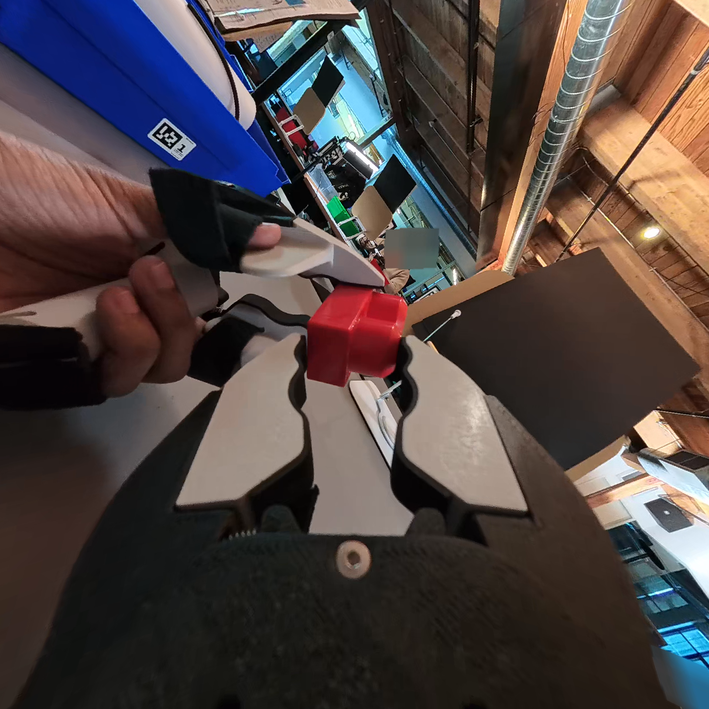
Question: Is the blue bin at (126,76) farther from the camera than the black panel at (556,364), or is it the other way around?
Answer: The black panel.

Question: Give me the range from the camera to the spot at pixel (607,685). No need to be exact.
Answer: 4 cm.

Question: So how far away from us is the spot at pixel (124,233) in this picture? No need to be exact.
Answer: 12 cm.

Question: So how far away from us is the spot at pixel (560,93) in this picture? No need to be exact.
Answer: 231 cm.

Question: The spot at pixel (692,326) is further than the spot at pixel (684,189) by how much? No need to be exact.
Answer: 85 cm.

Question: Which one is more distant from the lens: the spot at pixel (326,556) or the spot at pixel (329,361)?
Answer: The spot at pixel (329,361).

